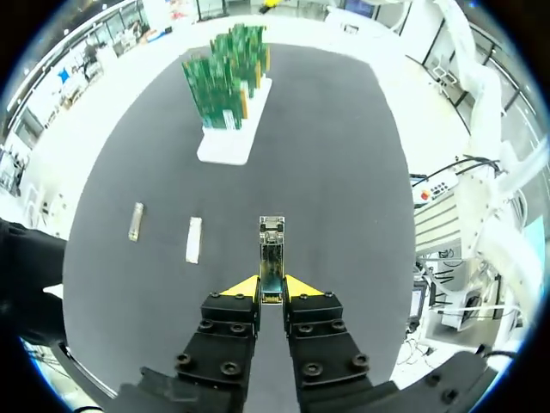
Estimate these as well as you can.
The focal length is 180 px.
| distance from camera to point (145, 274) | 19.8 centimetres |
| point (290, 63) observed depth | 37.9 centimetres |
| measured distance point (175, 237) to point (263, 114) | 25.2 centimetres |
| point (142, 224) camera distance | 22.1 centimetres |
| point (175, 237) camera distance | 22.0 centimetres |
| point (304, 77) depth value | 35.1 centimetres |
| closer to viewer point (309, 211) vs point (263, 114) | Point (309, 211) |
| measured distance point (304, 77) to point (309, 211) | 34.1 centimetres |
